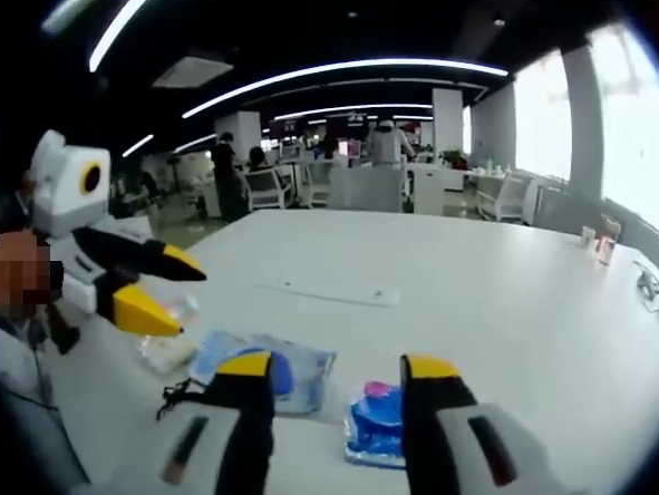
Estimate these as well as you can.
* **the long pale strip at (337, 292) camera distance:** 0.47 m
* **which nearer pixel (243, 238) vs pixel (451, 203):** pixel (243, 238)
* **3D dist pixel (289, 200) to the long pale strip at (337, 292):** 2.87 m
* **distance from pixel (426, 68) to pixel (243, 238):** 4.79 m
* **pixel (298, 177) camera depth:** 3.75 m
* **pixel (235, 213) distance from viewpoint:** 3.63 m
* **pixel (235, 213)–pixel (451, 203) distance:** 3.80 m
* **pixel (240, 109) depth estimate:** 4.93 m
